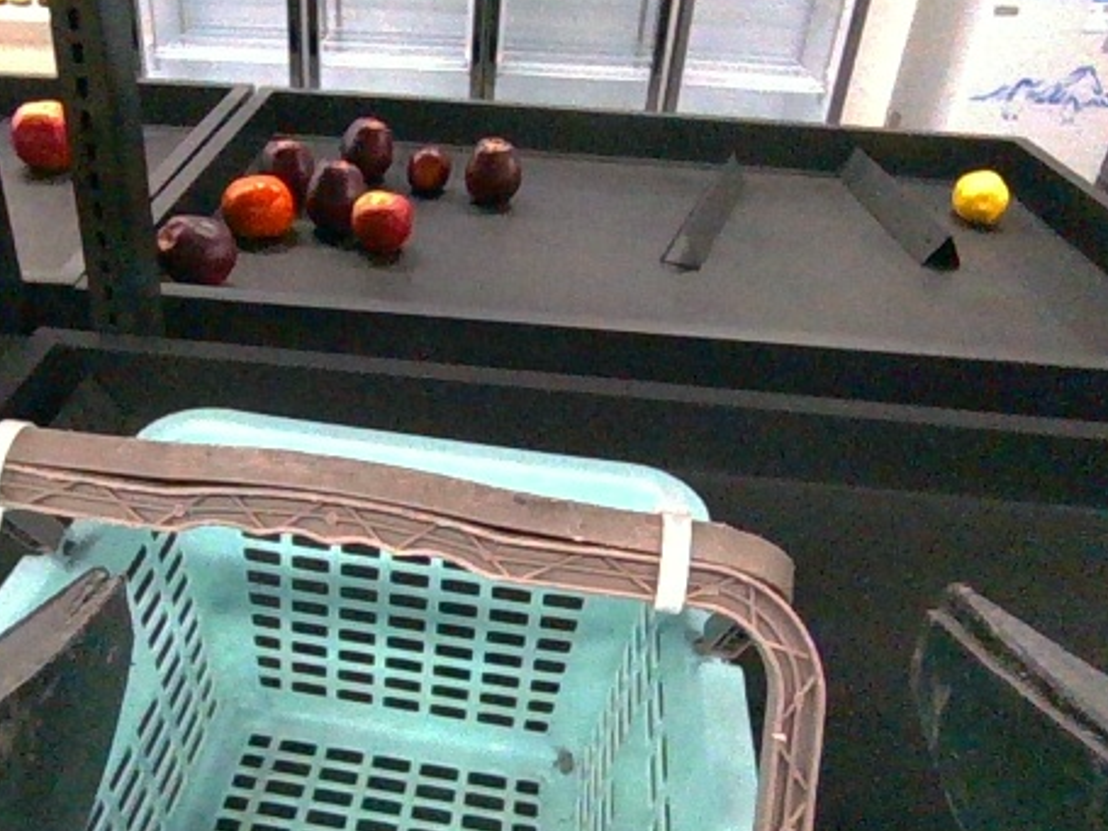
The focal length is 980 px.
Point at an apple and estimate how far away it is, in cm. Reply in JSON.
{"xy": [381, 218], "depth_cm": 119.0}
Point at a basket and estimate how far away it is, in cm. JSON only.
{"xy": [398, 756], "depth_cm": 56.3}
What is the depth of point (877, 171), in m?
1.42
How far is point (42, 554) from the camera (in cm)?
40.2
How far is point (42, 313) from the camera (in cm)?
94.8
